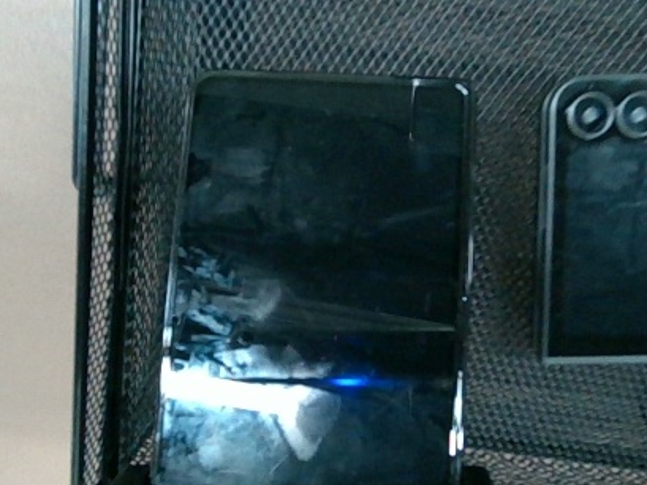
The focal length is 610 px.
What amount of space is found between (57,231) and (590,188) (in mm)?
270

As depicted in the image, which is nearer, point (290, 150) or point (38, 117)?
point (290, 150)

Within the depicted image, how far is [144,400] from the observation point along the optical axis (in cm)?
22.4

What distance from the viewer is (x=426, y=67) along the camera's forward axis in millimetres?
194

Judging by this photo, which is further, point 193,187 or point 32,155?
point 32,155

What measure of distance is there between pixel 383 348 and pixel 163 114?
0.393 ft

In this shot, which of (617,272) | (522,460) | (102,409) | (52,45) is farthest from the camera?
(52,45)

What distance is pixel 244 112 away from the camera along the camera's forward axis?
0.147 metres

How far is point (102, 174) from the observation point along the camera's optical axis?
0.187 meters

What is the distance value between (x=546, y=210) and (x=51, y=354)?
28.4 cm

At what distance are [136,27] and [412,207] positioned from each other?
0.105m

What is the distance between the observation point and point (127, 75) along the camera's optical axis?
0.187 meters

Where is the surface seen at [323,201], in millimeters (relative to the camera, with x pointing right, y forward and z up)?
(0, 142, 9)

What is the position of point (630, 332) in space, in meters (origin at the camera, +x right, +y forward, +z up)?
(0.089, 0.172, -0.026)

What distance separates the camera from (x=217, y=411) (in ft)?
0.453

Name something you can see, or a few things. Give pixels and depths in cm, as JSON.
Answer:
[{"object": "slab", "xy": [310, 360], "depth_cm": 13.7}]

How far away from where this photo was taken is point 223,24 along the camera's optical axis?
0.198 metres

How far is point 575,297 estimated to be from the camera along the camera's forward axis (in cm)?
17.2
